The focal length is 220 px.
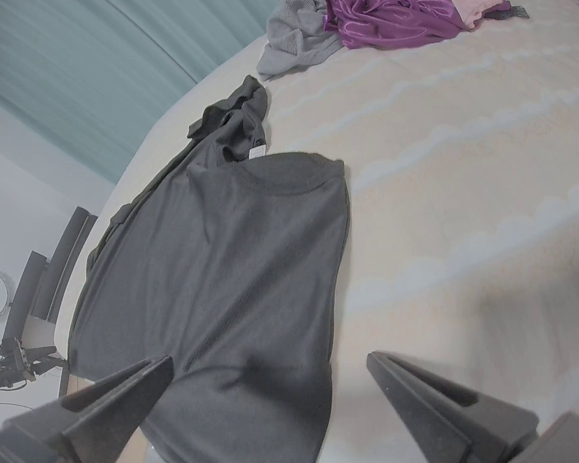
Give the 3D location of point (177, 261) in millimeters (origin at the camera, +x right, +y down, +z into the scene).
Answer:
(-116, 30, 203)

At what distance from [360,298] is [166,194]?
0.326 metres

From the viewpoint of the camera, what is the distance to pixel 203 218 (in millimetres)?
214

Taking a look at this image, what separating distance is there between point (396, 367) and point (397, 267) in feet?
0.168

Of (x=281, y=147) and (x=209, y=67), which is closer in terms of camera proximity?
(x=281, y=147)

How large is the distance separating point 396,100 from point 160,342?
0.301 meters

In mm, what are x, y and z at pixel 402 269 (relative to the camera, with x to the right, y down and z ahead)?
(59, 18, 106)

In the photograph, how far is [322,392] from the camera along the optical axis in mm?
89

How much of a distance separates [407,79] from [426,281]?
0.634ft

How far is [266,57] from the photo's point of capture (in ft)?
1.105

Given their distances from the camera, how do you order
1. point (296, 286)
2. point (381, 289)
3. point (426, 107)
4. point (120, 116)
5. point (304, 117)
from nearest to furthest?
point (381, 289) < point (296, 286) < point (426, 107) < point (304, 117) < point (120, 116)

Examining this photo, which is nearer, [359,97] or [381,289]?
[381,289]

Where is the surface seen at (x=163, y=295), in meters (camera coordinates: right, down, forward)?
(-0.126, 0.063, 0.188)

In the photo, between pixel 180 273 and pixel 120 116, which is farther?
pixel 120 116

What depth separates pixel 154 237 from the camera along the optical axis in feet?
0.869

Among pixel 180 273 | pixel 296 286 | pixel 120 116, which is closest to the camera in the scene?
pixel 296 286

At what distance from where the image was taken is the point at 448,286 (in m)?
0.089

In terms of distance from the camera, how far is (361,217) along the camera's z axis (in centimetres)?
13.4

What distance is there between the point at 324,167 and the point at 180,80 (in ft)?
5.859

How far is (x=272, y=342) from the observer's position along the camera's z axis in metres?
0.112

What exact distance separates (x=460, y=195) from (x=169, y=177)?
397mm

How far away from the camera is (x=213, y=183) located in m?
0.214

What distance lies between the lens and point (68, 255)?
1407 millimetres
